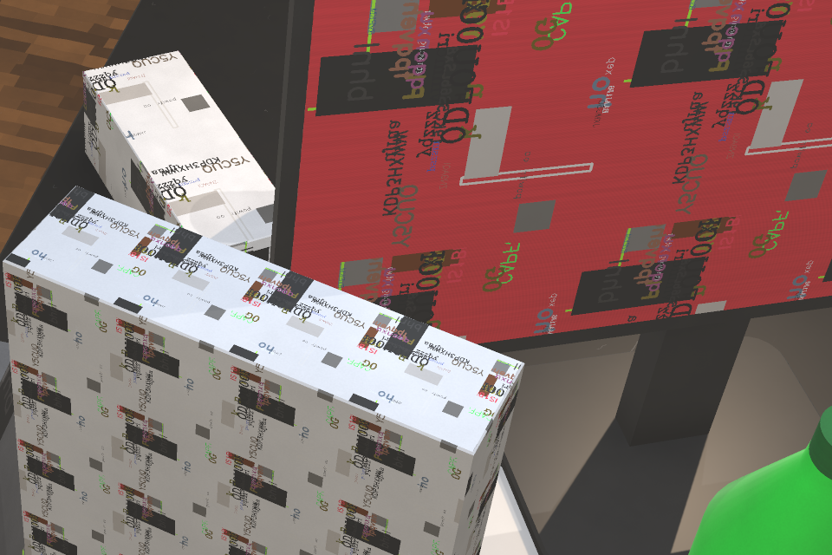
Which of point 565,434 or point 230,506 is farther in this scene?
point 565,434

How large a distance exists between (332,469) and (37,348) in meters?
0.134

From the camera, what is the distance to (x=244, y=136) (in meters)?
1.222

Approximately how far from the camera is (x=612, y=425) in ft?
3.412

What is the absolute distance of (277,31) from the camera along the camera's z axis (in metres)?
1.322

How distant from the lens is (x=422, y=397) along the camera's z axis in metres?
0.618

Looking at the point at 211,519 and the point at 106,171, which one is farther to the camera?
the point at 106,171

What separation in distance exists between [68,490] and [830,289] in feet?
1.536

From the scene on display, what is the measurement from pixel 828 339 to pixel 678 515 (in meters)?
0.218

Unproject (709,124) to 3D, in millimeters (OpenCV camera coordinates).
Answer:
(149, -78, 832)

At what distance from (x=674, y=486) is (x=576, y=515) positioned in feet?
0.228

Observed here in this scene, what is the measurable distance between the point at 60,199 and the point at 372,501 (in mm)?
574

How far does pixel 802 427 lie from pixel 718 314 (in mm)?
156

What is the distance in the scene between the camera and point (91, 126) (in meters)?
1.154

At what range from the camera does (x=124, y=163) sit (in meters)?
1.107

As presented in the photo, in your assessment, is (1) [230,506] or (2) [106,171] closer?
(1) [230,506]

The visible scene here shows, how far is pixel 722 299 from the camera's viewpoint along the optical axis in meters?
0.935

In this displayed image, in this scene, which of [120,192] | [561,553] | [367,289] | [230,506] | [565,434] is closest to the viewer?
[230,506]

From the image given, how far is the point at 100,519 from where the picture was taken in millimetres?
731

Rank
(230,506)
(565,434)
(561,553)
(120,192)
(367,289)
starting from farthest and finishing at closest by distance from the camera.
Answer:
(120,192), (565,434), (561,553), (367,289), (230,506)

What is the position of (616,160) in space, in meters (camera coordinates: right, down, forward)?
(0.102, -0.059, 0.831)

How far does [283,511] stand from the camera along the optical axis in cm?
67.0

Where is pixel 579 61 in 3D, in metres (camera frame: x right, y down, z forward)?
(0.078, -0.103, 0.776)
